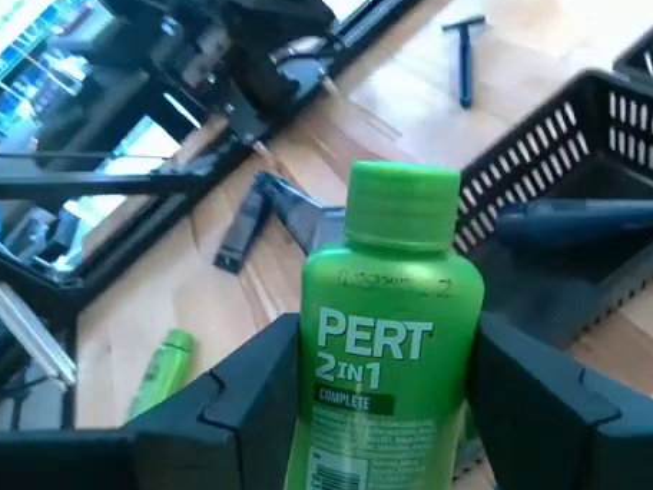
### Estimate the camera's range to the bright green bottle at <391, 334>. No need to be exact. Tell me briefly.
I'd say 8cm.

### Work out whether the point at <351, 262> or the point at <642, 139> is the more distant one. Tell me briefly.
It's the point at <642, 139>.

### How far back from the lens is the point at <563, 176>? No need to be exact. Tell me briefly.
I'd say 28cm.

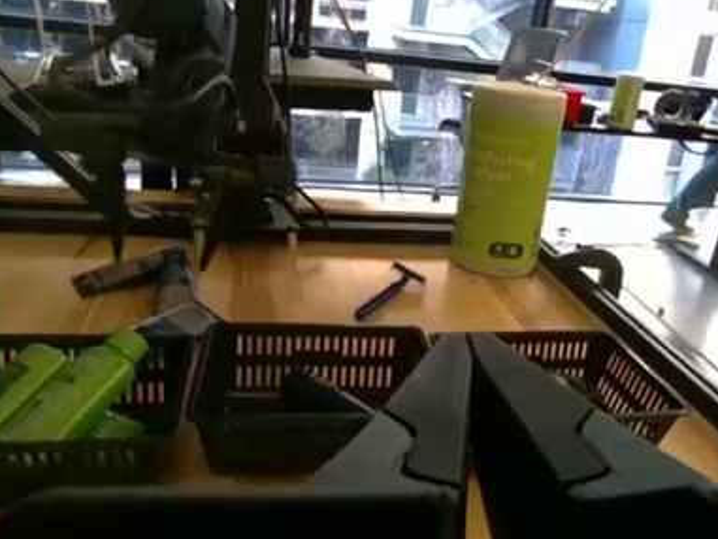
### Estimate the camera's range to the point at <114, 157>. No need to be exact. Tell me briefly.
I'd say 47cm.

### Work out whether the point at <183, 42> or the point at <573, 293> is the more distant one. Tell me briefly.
It's the point at <573, 293>.

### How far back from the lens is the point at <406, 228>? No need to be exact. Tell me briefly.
I'd say 78cm.

